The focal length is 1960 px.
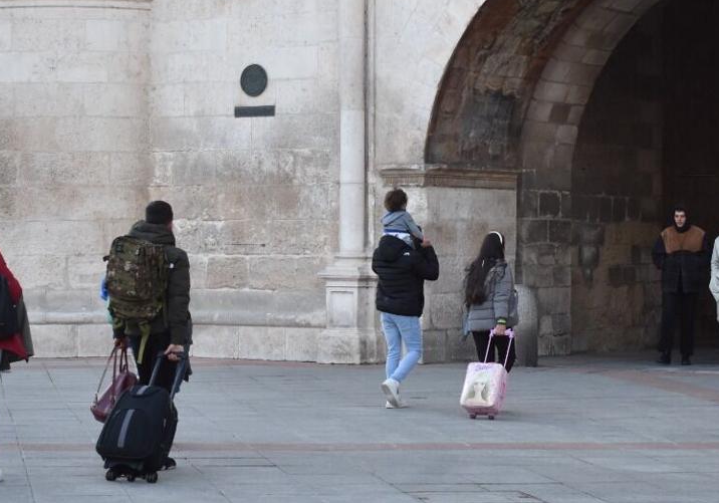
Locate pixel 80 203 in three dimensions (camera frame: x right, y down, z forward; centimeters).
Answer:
(-293, -51, 2070)

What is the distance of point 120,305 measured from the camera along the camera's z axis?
11.4 m

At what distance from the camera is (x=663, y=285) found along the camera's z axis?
2012 centimetres

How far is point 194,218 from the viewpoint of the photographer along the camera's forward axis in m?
20.7

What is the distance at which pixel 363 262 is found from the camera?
19549 millimetres

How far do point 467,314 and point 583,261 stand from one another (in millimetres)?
6970

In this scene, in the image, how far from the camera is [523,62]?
66.1 feet

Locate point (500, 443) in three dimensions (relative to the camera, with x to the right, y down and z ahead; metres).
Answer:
(0.91, 1.23, 12.63)

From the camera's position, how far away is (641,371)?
18.7m

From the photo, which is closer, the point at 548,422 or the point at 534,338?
the point at 548,422

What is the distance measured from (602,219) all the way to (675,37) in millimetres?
2796

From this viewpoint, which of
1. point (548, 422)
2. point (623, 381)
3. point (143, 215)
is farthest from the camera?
point (143, 215)

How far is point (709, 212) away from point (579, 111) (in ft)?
13.6

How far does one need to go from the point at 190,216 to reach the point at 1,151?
2126mm

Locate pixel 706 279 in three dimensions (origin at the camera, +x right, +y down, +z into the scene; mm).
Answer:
(3537, 288, 19933)

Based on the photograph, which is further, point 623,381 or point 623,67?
point 623,67

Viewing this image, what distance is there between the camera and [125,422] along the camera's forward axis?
415 inches

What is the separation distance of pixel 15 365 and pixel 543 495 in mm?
10682

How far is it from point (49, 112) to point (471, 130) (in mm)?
4470

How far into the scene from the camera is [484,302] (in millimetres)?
15074

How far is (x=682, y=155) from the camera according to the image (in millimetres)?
24206

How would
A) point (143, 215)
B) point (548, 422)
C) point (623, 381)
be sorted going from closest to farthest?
point (548, 422), point (623, 381), point (143, 215)
